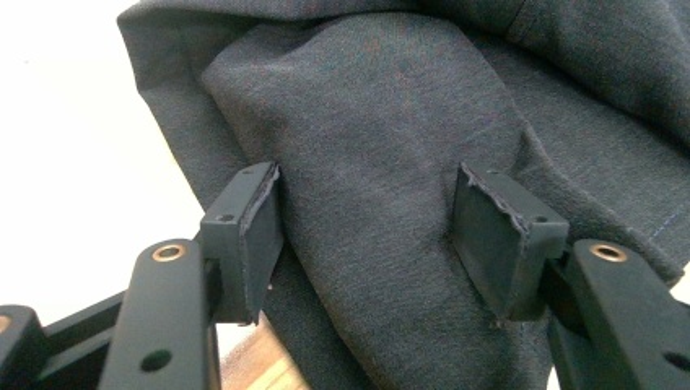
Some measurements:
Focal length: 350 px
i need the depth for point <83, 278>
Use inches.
4.1
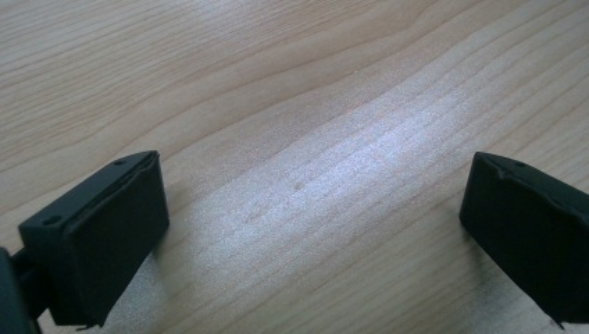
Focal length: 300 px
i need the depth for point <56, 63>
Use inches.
4.7
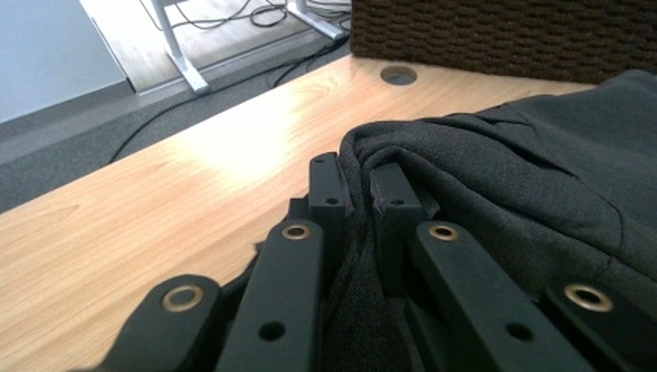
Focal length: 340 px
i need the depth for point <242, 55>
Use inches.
66.9
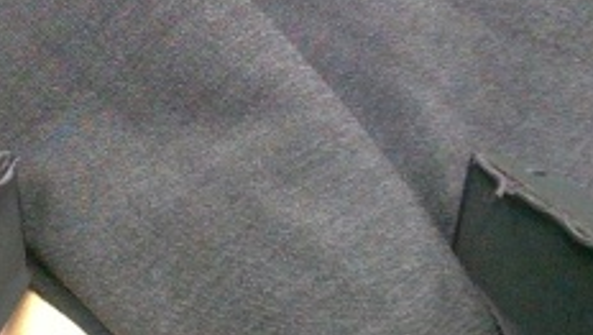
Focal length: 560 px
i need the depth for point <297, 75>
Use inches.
4.2
